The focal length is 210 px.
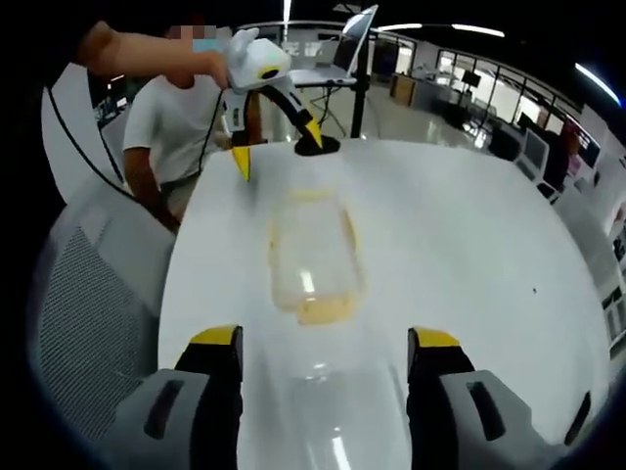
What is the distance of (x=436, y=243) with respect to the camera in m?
0.279

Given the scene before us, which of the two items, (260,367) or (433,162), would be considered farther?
(433,162)

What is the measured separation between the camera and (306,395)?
0.514 feet

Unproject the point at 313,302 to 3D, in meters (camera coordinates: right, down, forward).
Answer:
(-0.008, 0.070, 0.220)

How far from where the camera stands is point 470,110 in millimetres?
3104

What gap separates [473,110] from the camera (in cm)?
305.4

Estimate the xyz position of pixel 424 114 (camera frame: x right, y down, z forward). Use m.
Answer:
(2.247, -2.690, 3.487)

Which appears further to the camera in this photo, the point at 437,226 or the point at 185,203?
the point at 185,203

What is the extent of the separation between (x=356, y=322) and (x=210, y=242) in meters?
0.222

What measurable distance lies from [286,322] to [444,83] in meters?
5.669

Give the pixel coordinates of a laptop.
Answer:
[342,49]

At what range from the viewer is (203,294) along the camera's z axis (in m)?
0.218

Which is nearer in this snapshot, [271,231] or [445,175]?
[271,231]

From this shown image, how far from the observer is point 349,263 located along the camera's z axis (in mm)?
254

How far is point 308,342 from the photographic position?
19.2cm

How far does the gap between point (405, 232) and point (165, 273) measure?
36.5cm

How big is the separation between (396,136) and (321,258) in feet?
8.937

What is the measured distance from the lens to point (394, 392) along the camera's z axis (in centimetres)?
15.6
